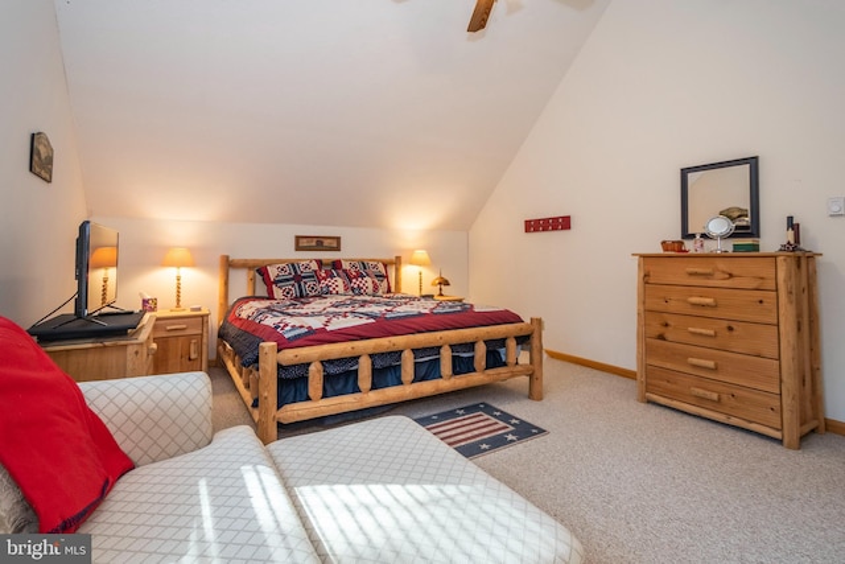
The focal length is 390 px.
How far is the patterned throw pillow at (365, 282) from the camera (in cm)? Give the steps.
Endpoints: (344, 272), (385, 291)
Real size ≈ 45.8 cm
Size in pixels = sqrt((385 - 344)^2 + (291 - 272)^2) = 45 px
Distance from the camera = focal length * real size / size in pixels = 390 * 45.8 / 45 = 396.9 cm
